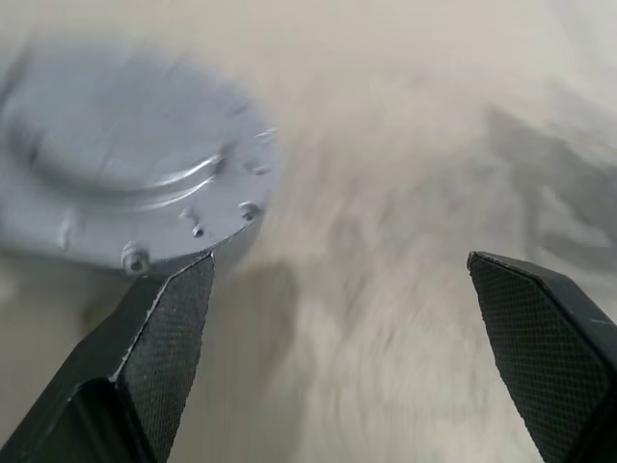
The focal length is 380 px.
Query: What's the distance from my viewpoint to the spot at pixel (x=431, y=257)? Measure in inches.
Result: 7.8 in.
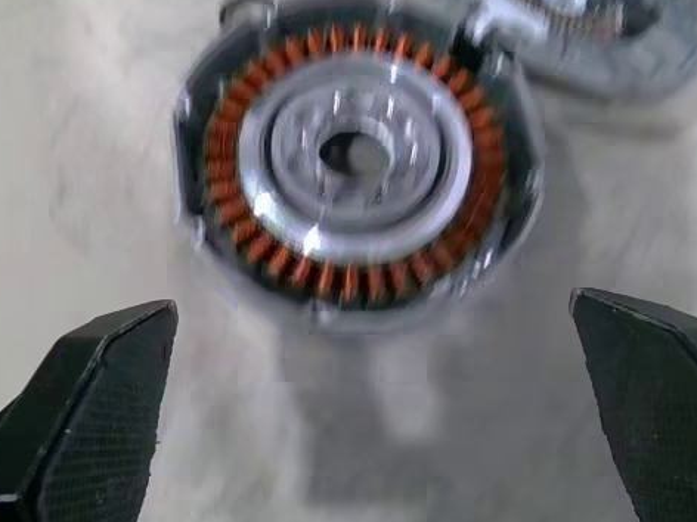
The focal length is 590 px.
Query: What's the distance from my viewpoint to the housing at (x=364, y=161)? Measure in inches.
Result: 6.3 in.
